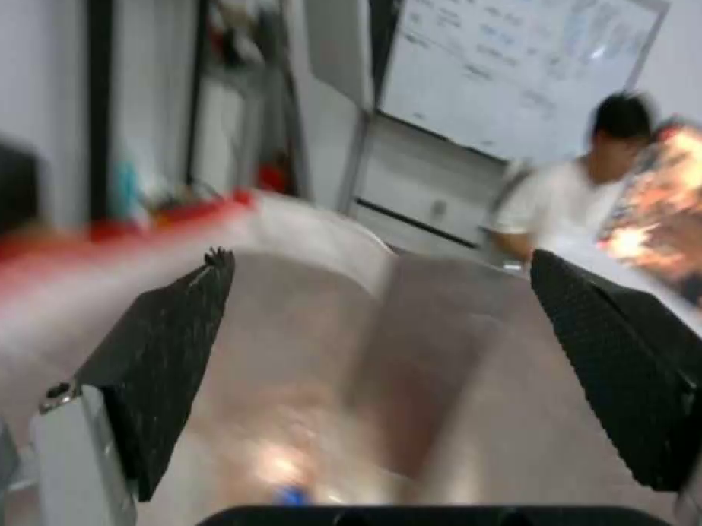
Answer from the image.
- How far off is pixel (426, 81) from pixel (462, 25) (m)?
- ~0.34m.
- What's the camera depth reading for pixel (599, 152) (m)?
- ~1.66m.
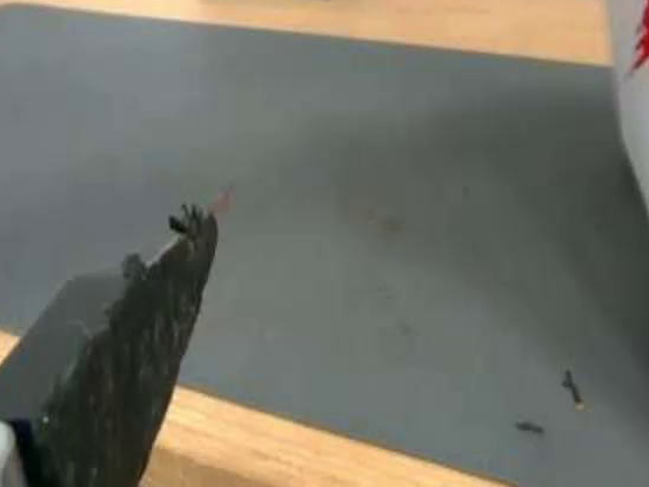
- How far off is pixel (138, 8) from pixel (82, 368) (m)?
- ~0.70m.
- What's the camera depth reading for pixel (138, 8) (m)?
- ~0.72m.
